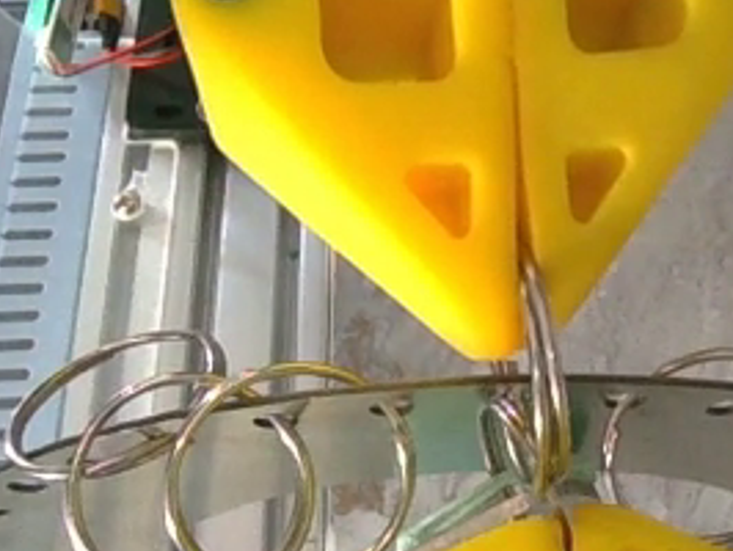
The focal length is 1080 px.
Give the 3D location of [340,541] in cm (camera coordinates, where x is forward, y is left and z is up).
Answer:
(37.2, 0.7, -8.7)

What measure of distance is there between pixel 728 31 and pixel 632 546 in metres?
0.042

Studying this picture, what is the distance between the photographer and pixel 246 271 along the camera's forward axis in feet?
1.366

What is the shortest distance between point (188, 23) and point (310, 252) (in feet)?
1.104

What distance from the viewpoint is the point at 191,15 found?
0.080 meters

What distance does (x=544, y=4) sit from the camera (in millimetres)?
81

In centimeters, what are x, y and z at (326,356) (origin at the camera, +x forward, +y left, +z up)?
(40.0, 1.3, -2.8)

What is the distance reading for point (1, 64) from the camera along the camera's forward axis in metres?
0.463

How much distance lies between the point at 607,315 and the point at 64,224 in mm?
207

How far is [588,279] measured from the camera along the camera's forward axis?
0.289ft

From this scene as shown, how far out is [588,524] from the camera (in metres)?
0.088

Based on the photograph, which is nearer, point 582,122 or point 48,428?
point 582,122

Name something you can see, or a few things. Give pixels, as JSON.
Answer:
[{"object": "keyring", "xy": [731, 425]}]

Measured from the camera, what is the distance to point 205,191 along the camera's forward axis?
433 mm

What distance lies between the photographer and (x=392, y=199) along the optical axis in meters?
0.084
